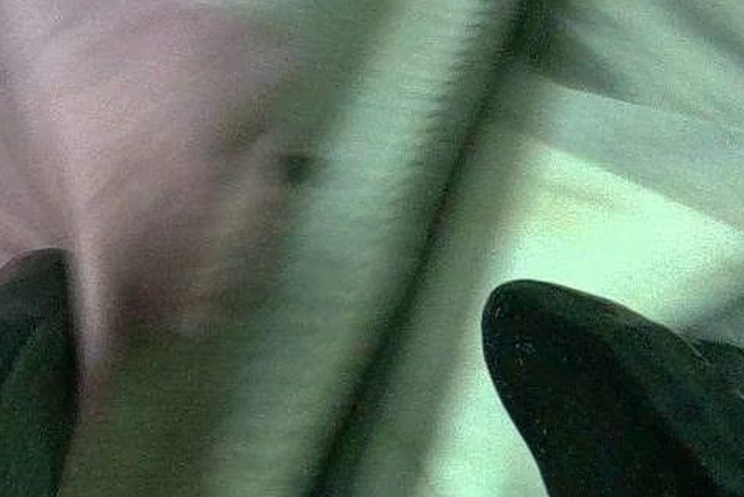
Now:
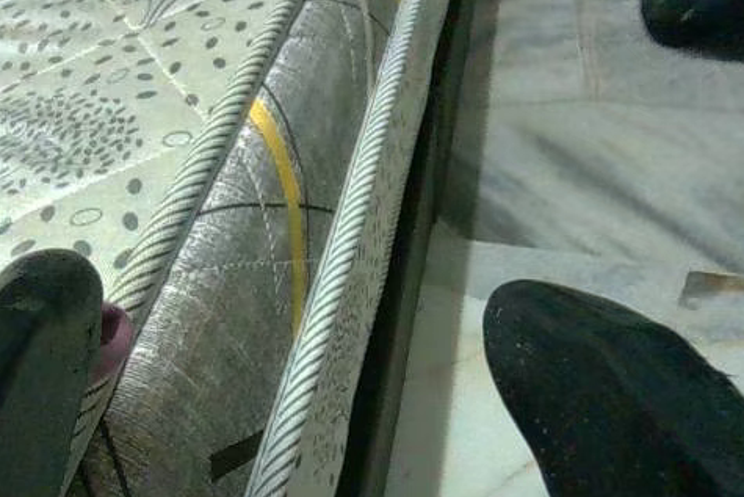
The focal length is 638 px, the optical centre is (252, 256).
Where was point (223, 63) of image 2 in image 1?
out of view
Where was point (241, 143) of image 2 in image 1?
out of view
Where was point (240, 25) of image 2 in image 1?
out of view
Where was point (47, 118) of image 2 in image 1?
out of view
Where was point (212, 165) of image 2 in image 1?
out of view
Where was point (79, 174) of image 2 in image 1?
out of view
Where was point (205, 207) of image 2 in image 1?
out of view
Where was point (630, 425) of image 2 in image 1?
on the gripper
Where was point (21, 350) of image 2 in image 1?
on the gripper
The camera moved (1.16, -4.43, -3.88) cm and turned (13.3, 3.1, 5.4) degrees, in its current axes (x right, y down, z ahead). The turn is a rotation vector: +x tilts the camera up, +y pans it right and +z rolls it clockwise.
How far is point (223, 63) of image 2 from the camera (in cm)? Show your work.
Same point in image 1: out of view, so can't triangulate
Estimated depth ≈ 27.3 cm
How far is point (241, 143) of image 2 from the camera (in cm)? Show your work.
Same point in image 1: out of view, so can't triangulate
Estimated depth ≈ 23.7 cm
